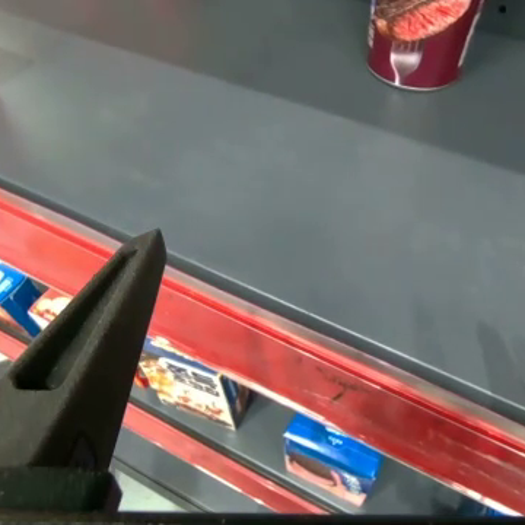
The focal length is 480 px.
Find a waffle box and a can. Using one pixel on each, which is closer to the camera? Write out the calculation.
Waffle box: pixel (327, 458), depth ≈ 46.1 cm
Can: pixel (422, 29), depth ≈ 32.8 cm
Comparison: 32.8 < 46.1
Closer to the camera: can
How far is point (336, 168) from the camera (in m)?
0.299
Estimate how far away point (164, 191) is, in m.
0.283
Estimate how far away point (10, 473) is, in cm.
5.9
